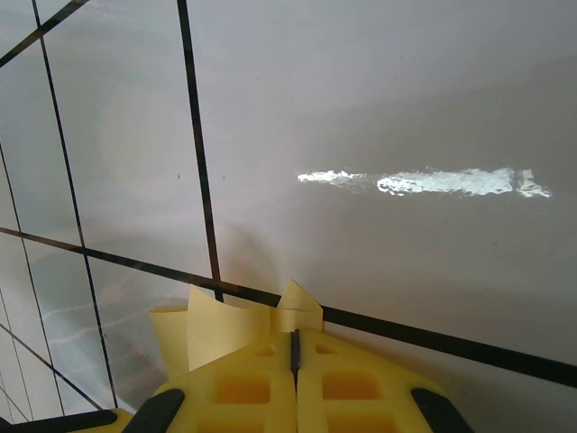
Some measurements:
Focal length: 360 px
the spot at pixel 346,280 distance to camera (centimetres): 8.2
depth order the spot at pixel 319,227 vs the spot at pixel 27,266 - farther: spot at pixel 27,266
the spot at pixel 483,348 to the spot at pixel 27,266 dist (centimetres): 27.9
sensor-to-spot at pixel 151,217 distance (centimetres): 12.9
closer to camera (the spot at pixel 497,136 vs the spot at pixel 369,281): spot at pixel 497,136
distance from camera to the spot at pixel 483,348 (centimetres): 6.6
the spot at pixel 346,280 to the spot at pixel 319,227 dist (centimetres): 1.4
